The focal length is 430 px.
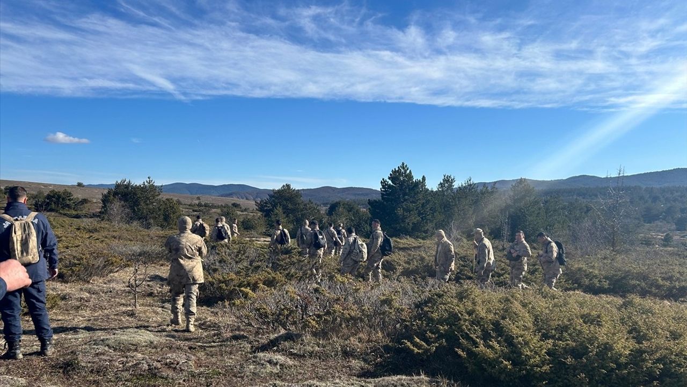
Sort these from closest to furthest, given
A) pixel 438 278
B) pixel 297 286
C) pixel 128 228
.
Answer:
pixel 297 286
pixel 438 278
pixel 128 228

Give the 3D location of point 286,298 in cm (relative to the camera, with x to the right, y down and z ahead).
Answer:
(-79, 145, 597)

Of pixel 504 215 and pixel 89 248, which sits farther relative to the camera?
pixel 504 215

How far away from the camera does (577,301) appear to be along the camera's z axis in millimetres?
5637

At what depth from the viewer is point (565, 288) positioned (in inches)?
430

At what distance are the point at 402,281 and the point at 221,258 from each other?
4407 mm

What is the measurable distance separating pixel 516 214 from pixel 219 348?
83.7 feet

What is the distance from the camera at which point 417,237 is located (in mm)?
27203

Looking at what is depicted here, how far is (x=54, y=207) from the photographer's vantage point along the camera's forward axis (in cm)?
3141

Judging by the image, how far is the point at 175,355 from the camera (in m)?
4.37

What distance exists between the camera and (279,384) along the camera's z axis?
12.5 ft

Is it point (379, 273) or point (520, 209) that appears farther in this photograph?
point (520, 209)

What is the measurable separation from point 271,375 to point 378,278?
6.43m

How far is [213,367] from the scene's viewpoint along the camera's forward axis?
13.8ft

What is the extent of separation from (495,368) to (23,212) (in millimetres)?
4765

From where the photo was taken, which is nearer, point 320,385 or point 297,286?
point 320,385

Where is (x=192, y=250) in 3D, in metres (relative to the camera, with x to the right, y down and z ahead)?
(-2.00, 0.75, 5.70)

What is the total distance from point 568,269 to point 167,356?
11.4 meters

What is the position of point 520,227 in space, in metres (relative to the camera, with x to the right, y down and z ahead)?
(10.66, 2.02, 25.83)

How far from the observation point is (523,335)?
4141mm

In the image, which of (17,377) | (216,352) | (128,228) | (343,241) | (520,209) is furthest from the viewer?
(520,209)

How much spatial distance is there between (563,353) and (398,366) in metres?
1.57

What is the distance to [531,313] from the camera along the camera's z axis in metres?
4.86
